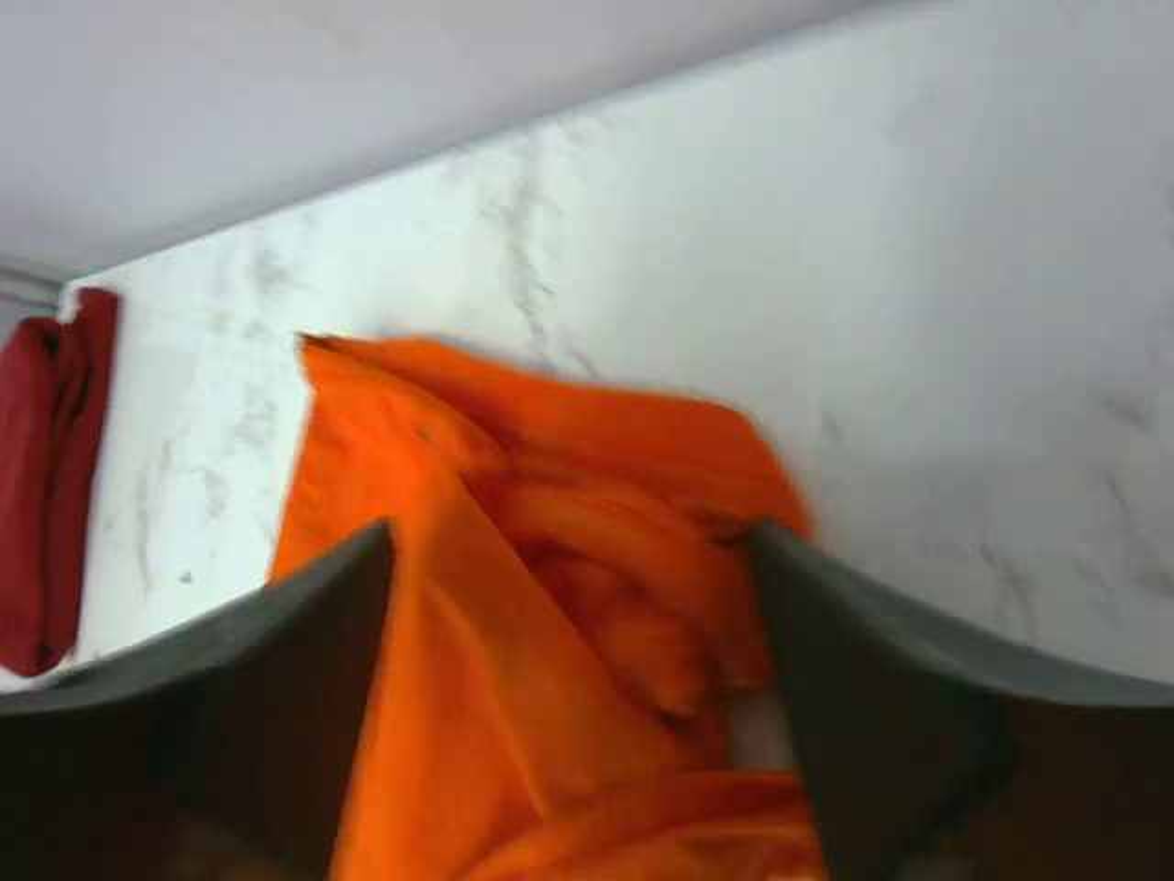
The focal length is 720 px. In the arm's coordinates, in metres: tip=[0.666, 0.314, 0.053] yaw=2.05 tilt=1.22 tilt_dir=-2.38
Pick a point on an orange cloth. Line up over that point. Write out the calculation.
Orange cloth: at (573, 632)
Going straight down, the gripper lands at: (610, 547)
Offset right in the image ≈ -0.006 m
Offset up in the image ≈ -0.018 m
Image right, in the arm's axes = (cos(yaw), sin(yaw)) = (cos(2.05), sin(2.05)) = (-0.461, 0.887)
Image up, in the arm's axes = (-sin(yaw), cos(yaw)) = (-0.887, -0.461)
Move = offset right · image right + offset up · image up = -0.006 · (-0.461, 0.887) + (-0.018) · (-0.887, -0.461) = (0.019, 0.003) m
Goal = tip + move = (0.666, 0.314) + (0.019, 0.003) = (0.685, 0.317) m
Length of the move = √(0.019² + 0.003²) = 0.019 m
Lined up before moving (within 0.02 m)? 0.019 < 0.02, so yes
